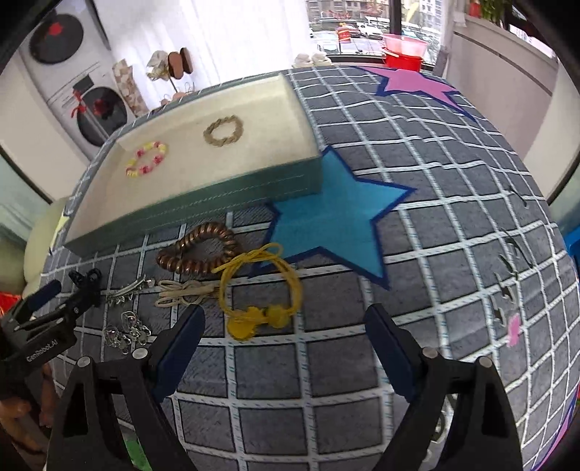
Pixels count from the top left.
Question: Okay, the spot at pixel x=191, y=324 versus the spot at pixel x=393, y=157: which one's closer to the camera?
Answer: the spot at pixel x=191, y=324

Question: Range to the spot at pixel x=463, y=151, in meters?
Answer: 0.163 metres

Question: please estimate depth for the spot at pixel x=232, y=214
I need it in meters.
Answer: 0.170 metres

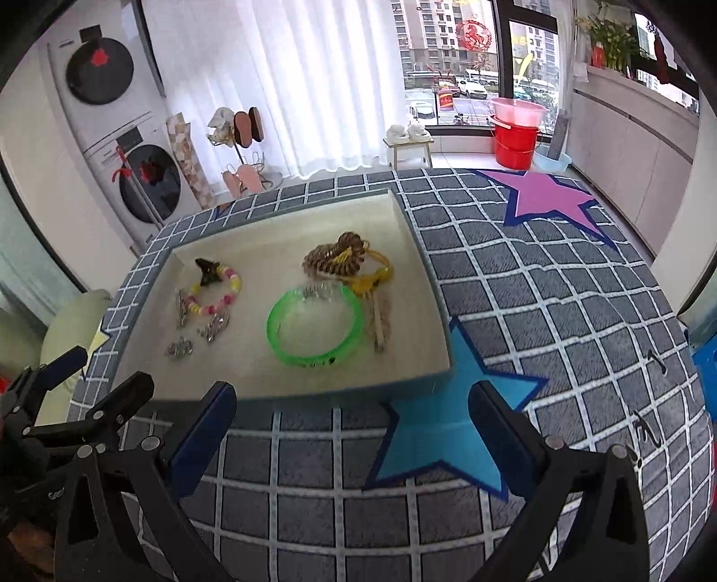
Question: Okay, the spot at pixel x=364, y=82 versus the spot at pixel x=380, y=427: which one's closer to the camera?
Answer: the spot at pixel x=380, y=427

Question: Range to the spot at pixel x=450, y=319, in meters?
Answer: 0.201 metres

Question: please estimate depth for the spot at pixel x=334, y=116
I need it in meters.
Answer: 1.407 metres

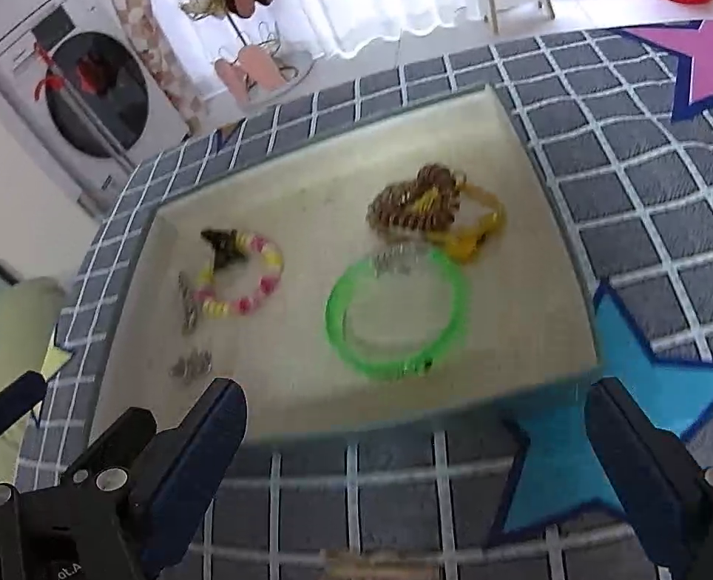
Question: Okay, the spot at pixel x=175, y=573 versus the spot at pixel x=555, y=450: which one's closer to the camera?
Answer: the spot at pixel x=555, y=450

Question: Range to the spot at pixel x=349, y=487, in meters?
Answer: 0.201 metres

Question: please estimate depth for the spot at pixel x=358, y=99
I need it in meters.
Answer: 0.383 metres

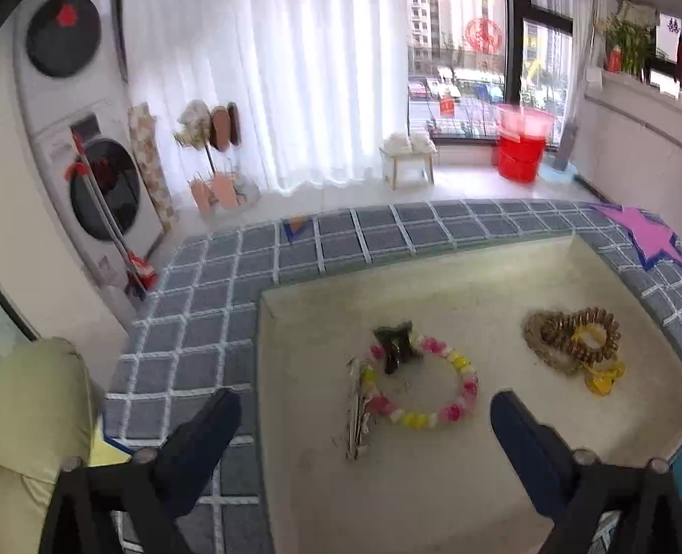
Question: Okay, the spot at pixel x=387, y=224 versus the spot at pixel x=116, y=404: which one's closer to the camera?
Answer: the spot at pixel x=116, y=404

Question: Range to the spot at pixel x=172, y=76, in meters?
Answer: 1.280 metres

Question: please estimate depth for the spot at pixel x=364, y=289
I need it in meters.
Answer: 0.224 metres

